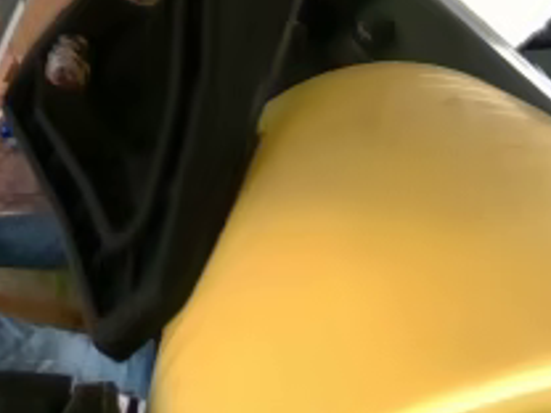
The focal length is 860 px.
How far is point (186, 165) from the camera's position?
103mm

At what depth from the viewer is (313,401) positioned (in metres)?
0.069

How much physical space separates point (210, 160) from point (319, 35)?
6.9cm

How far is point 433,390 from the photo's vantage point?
65 millimetres

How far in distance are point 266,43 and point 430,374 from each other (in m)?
0.060

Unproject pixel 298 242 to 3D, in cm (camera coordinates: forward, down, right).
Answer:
(9.1, 0.4, 0.2)

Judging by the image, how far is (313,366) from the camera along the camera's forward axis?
0.237ft

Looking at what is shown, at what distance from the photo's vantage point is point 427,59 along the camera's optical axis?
0.161 metres

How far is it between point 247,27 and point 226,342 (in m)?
0.048

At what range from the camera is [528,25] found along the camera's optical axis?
0.175 m

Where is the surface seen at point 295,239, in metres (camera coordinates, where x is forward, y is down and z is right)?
(0.090, 0.003, 0.002)

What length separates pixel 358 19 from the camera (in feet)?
0.520

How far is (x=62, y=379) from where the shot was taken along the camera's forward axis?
44.2 centimetres

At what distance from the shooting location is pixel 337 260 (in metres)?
0.084

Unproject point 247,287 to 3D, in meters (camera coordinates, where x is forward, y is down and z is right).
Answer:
(0.088, 0.008, -0.003)
